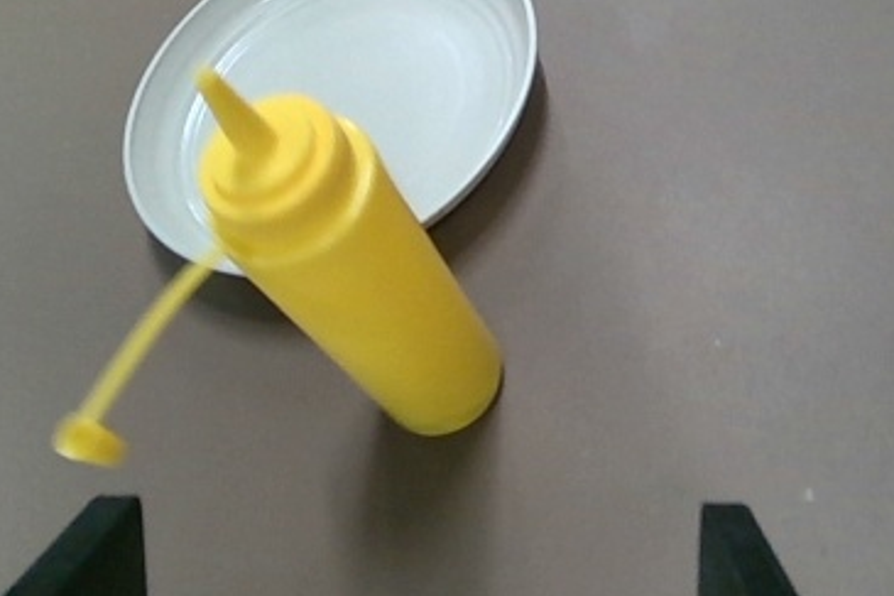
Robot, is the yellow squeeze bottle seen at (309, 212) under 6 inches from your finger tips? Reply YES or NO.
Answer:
YES.
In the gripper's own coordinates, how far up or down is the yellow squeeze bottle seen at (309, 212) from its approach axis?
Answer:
1.7 inches up.
